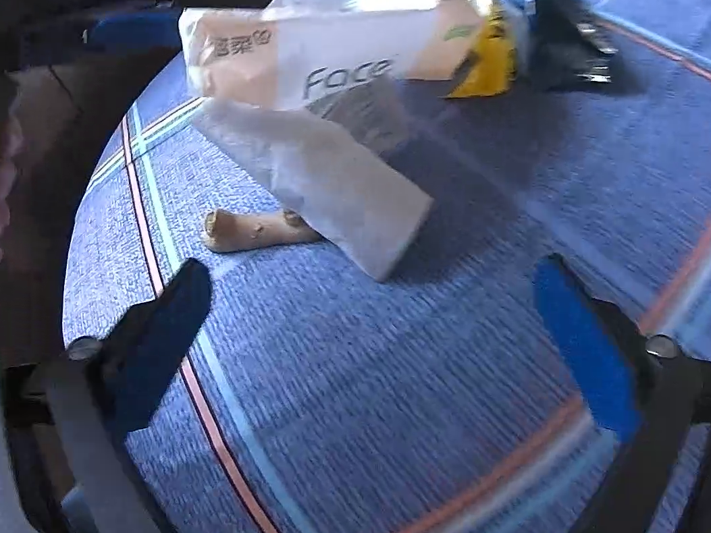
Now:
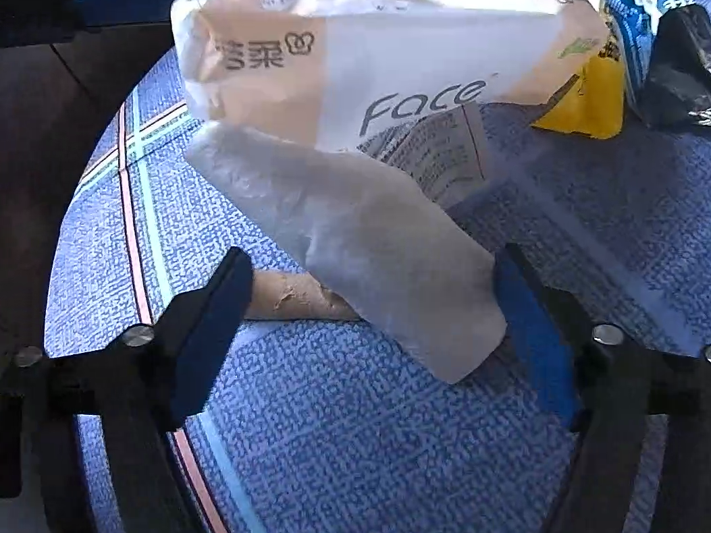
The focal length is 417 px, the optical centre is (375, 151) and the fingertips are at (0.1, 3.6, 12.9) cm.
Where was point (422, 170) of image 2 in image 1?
[354, 125]
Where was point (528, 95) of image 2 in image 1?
[430, 71]
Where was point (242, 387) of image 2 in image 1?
[228, 301]
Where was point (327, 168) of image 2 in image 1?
[283, 122]
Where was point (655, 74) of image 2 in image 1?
[543, 47]
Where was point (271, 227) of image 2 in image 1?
[248, 164]
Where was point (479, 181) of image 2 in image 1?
[399, 135]
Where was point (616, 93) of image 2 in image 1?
[500, 62]
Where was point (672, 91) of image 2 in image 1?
[558, 58]
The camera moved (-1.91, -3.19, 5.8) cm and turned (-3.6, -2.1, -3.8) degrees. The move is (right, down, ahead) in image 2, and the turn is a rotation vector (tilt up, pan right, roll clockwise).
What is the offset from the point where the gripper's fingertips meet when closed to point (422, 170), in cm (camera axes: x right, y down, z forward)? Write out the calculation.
Match in image 1: (354, 125)
Lens distortion: small
Corrected for the turn = (354, 125) rotated by (3.6, 2.1, 3.8) degrees = (372, 98)
Parallax in y = 98 - 170 = -72 px
Pixels from centre = 98 - 151 = -53 px
Depth = (focal length · move down - pixels from centre · move ahead) / parallax = (417 · (-3.19) - (-53) · 5.8) / (-72) = (-1330.23 - (-307.4)) / (-72) = -1022.83 / (-72) = 14.2 cm
Right of the camera = (x - centre x) · depth / focal length = (422 - 375) · 14.2 / 417 = 1.6 cm
Down from the camera = (y - centre y) · depth / focal length = (170 - 151) · 14.2 / 417 = 0.6 cm
Offset = (right, down, depth) - fingertips = (1.6, 0.6, 14.2) - (0.1, 3.6, 12.9) = (1.5, -3.0, 1.3) cm
Between the fingers? no
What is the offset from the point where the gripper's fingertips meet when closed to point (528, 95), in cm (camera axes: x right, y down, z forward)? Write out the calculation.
Match in image 1: (430, 71)
Lens distortion: too large to triangulate
Depth ≈ 14.4 cm
Right of the camera ≈ 5.6 cm
Down from the camera ≈ -2.1 cm
Offset = (right, down, depth) - fingertips = (5.6, -2.1, 14.4) - (0.1, 3.6, 12.9) = (5.5, -5.7, 1.5) cm
Between the fingers? no
